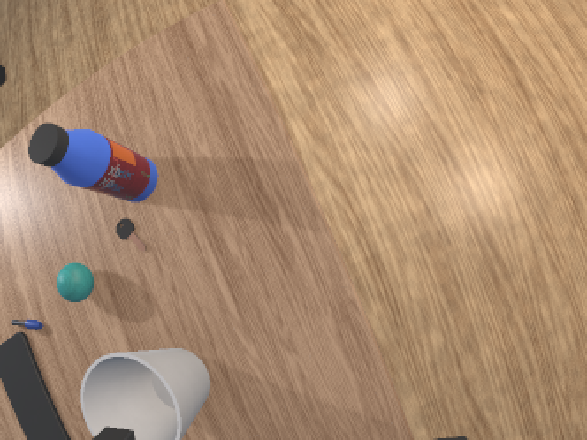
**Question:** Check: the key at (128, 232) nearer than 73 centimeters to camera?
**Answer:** yes

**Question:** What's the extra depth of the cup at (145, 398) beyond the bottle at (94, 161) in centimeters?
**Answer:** 5.0 centimeters

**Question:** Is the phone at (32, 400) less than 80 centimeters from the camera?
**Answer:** yes

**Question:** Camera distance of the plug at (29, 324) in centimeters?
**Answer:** 36.4 centimeters

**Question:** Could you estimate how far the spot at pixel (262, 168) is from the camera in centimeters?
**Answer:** 35.2 centimeters

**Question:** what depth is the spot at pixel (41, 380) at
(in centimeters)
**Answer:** 36.0 centimeters

